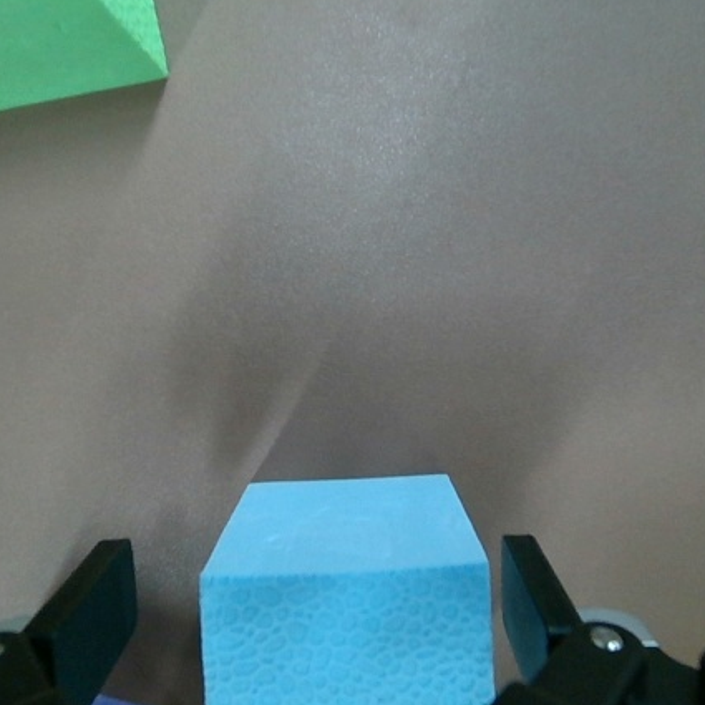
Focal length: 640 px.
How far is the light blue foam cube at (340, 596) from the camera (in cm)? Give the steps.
Physical size ≈ 5.9 cm
Opposite edges: (200, 601), (489, 591)
Apparent size = √((489 - 200)² + (601 - 591)²) = 289 px
Depth = focal length × physical size / apparent size = 640 × 5.9 / 289 = 13.1 cm
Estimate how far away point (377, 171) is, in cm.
18.5
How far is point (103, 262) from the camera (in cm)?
18.6
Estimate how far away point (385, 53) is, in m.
0.184
